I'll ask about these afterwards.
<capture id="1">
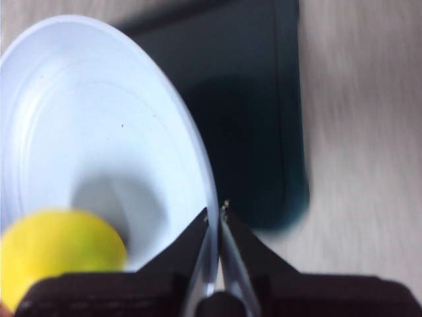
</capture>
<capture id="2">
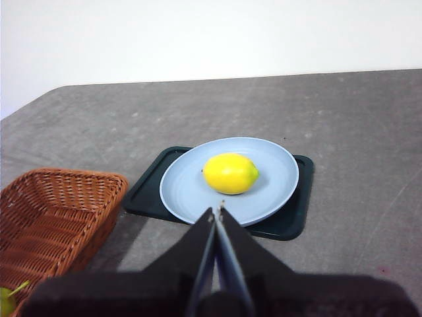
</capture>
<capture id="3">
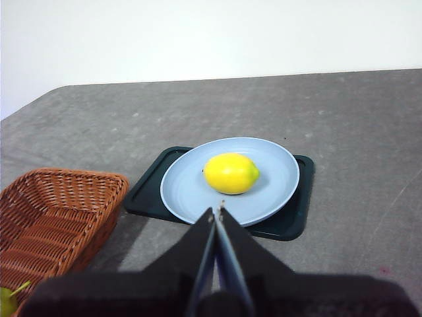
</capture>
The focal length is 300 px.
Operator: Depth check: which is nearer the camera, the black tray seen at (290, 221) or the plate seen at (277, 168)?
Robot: the black tray
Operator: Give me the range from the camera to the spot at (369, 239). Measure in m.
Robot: about 0.339 m
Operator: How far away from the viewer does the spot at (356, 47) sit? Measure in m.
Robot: about 0.657 m
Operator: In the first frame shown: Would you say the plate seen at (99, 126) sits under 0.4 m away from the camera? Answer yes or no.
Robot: yes
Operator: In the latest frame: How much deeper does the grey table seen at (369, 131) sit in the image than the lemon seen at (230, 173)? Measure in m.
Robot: about 0.113 m
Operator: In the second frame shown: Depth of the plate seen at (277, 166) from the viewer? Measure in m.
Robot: about 0.441 m
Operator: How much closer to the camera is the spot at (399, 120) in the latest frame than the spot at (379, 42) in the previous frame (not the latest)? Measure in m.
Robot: 0.131 m
